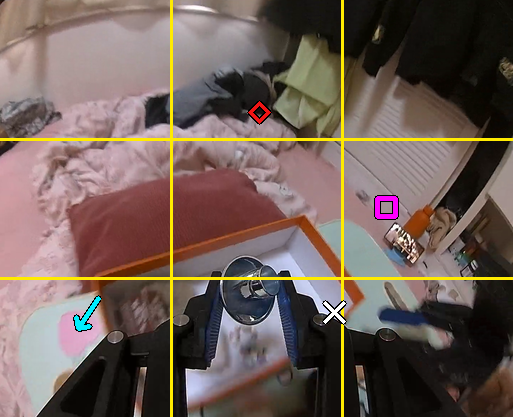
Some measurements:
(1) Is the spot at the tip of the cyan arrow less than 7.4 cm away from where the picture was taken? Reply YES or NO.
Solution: NO
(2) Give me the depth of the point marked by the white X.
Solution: 24.0 cm
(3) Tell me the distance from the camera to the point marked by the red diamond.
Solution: 103.5 cm
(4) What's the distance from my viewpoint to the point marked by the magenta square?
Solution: 82.3 cm
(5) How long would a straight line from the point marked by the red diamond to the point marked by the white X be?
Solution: 100.9 cm
